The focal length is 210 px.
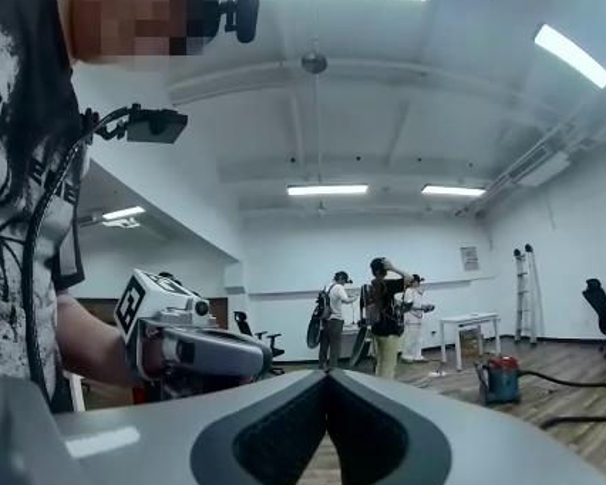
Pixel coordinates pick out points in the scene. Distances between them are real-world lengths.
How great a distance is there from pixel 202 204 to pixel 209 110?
48.69 inches

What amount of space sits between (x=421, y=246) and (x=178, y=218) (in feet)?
13.951

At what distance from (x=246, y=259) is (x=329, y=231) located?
69.07 inches

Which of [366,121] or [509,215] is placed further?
[509,215]

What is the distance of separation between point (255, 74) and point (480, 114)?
9.448 ft

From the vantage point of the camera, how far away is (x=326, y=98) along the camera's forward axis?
2.397m

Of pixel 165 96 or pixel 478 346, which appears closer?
pixel 165 96

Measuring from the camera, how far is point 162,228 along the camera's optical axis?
14.310 feet

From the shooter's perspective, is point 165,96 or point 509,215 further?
point 509,215

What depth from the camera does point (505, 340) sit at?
9.765 feet

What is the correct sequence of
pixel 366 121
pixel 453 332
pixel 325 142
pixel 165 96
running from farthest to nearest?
pixel 453 332
pixel 325 142
pixel 366 121
pixel 165 96

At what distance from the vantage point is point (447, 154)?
3.049m

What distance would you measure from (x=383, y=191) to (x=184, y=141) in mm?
3394

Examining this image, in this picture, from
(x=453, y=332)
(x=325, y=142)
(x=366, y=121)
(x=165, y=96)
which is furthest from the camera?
(x=453, y=332)

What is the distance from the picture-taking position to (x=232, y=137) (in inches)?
115.88

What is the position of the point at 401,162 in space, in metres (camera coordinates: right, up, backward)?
(1.638, 1.389, -3.381)

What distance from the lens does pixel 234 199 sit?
410.4cm

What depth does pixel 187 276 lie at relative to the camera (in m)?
4.390

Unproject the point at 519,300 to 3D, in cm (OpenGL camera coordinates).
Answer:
(408.0, -100.2, -282.4)

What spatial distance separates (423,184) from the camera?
3.595 m

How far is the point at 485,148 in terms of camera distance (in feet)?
9.012

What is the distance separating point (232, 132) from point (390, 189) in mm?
2876

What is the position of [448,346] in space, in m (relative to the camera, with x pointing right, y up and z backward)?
(2.910, -2.051, -3.451)
